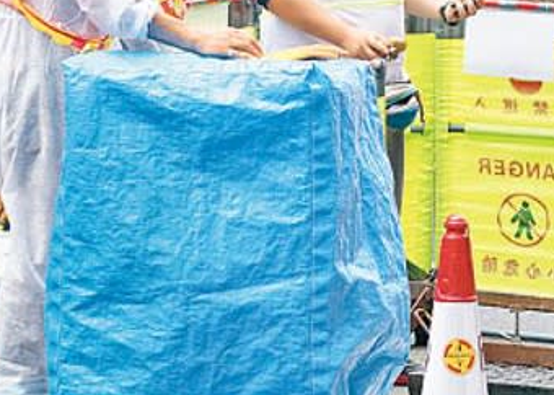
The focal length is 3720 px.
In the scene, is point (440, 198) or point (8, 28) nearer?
point (8, 28)

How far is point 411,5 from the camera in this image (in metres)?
12.7

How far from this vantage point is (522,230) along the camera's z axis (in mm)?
13170

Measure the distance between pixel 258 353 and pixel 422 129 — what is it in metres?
3.87

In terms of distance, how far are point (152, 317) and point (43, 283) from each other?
0.96 metres

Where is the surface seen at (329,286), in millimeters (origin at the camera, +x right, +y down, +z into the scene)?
(138, 232, 9722)

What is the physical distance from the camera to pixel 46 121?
1068 cm

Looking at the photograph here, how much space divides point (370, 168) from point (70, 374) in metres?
0.98

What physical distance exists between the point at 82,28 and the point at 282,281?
1368mm

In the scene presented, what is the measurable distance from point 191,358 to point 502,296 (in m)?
2.75

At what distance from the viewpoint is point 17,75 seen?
10.7 m

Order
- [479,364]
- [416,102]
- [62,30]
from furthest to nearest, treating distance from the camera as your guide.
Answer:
[416,102] > [62,30] > [479,364]

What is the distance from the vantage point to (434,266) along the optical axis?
1334cm

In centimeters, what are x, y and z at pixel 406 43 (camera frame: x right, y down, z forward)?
(46, -54, 1307)

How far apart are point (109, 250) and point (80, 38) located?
1.08 meters

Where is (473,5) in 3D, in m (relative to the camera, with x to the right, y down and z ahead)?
(0.64, -0.62, 12.05)

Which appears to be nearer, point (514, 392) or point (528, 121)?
point (514, 392)

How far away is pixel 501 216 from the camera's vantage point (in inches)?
522

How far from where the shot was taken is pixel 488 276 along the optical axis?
13.3 metres

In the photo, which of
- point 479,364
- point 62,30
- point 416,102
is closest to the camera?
point 479,364

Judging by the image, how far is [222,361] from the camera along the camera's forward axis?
972 centimetres

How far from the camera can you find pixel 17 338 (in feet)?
35.2
